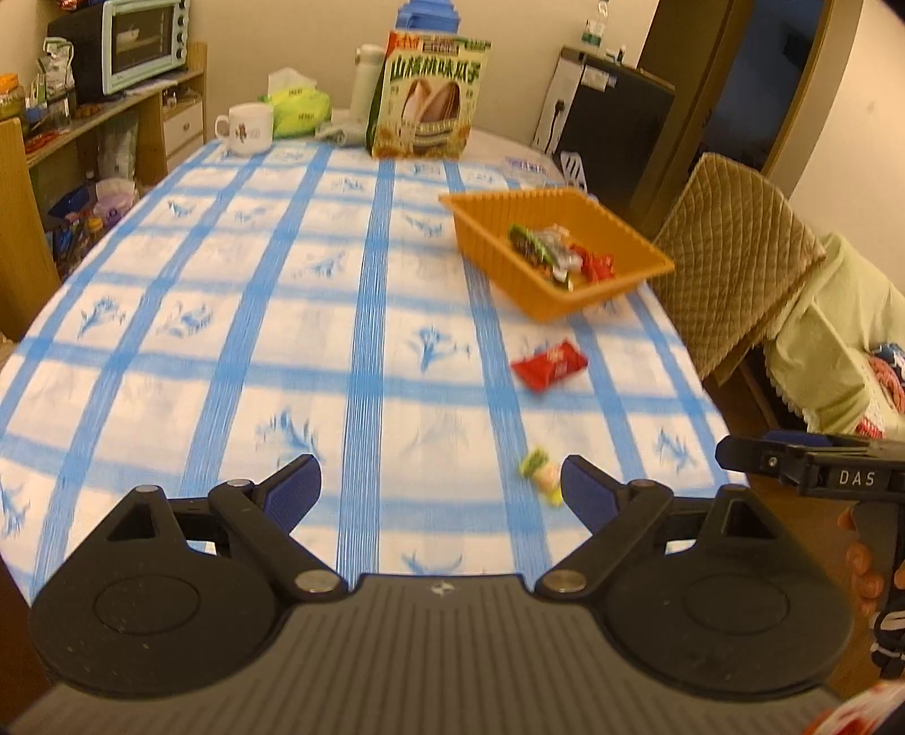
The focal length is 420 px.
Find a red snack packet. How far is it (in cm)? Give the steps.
Pixel: (548, 364)
Endpoints: (542, 350), (558, 382)
Size in pixels = √((558 - 542)² + (382 - 350)²) = 36 px
Real size ≈ 3.4 cm
Distance from the camera = focal length × real size / size in pixels = 420 × 3.4 / 36 = 39.7 cm
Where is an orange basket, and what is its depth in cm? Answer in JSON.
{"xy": [634, 243], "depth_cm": 56.3}
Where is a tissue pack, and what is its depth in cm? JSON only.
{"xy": [296, 108], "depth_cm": 70.2}
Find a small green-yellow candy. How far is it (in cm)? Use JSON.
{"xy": [541, 474], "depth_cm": 31.8}
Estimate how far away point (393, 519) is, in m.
0.280
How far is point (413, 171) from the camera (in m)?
0.701
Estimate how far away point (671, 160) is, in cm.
238.6
